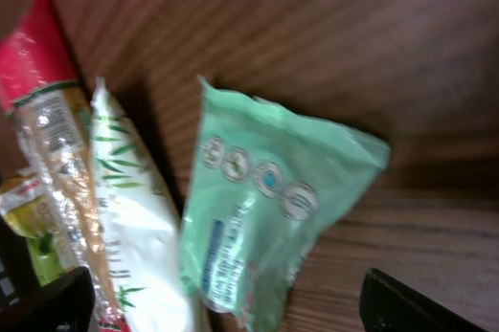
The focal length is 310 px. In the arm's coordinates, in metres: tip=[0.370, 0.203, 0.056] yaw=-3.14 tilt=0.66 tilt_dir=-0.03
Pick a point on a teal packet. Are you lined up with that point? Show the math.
Teal packet: at (266, 220)
Spot straight below the gripper: (281, 232)
Gap right in the picture ~ -0.007 m
Gap up in the picture ~ 0.002 m
Picture right, in the arm's axes = (cos(yaw), sin(yaw)) = (cos(-3.14), sin(-3.14)) = (-1.000, -0.002)
Picture up, in the arm's axes = (-sin(yaw), cos(yaw)) = (0.002, -1.000)
Move = gap right * picture right + gap up * picture up = -0.007 * (-1.000, -0.002) + 0.002 * (0.002, -1.000) = (0.007, -0.002) m
Target = tip + move = (0.370, 0.203) + (0.007, -0.002) = (0.377, 0.201) m
Distance to move = sqrt(0.007**2 + (-0.002)**2) = 0.007 m
Lined up (within 0.02 m)? 0.007 < 0.02, so yes
